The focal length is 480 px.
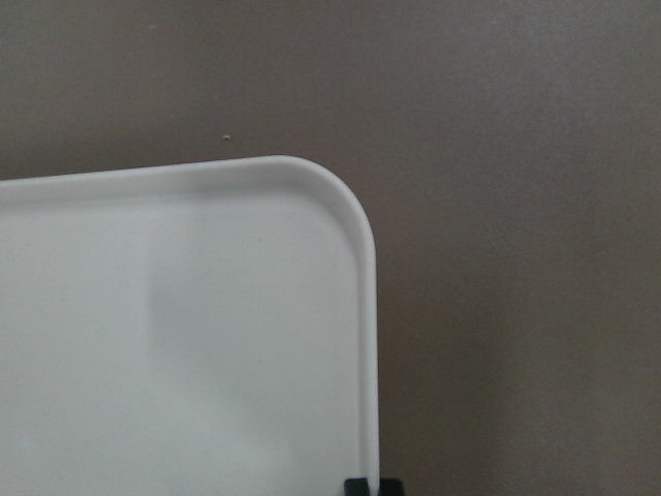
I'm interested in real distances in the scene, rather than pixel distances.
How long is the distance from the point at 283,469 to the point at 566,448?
4.74 inches

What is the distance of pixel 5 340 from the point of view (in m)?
0.221

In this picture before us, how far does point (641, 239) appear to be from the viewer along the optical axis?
0.660 ft

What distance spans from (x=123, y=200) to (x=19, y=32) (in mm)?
132

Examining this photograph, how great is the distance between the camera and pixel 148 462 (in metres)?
0.202

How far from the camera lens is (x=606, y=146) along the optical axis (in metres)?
0.205

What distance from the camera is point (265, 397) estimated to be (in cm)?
19.8

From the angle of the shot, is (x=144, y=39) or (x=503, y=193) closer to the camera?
(x=503, y=193)

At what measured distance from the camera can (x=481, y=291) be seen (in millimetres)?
213

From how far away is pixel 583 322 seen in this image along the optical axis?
0.204m

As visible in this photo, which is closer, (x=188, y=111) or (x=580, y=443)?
(x=580, y=443)

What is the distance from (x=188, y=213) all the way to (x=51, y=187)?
0.067m

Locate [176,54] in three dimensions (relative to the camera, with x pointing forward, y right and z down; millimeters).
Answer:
(245, -80, -98)

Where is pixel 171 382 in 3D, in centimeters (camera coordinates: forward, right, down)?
(20.5, -6.9, 5.9)

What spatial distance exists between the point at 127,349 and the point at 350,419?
10.2 cm

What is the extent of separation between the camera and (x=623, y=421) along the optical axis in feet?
0.656

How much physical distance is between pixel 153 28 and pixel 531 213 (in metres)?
0.209

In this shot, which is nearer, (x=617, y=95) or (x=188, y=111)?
(x=617, y=95)

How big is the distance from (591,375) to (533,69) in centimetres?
13.5

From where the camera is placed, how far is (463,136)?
21.6 cm

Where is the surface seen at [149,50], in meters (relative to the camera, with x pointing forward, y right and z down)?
(0.247, -0.095, -0.102)
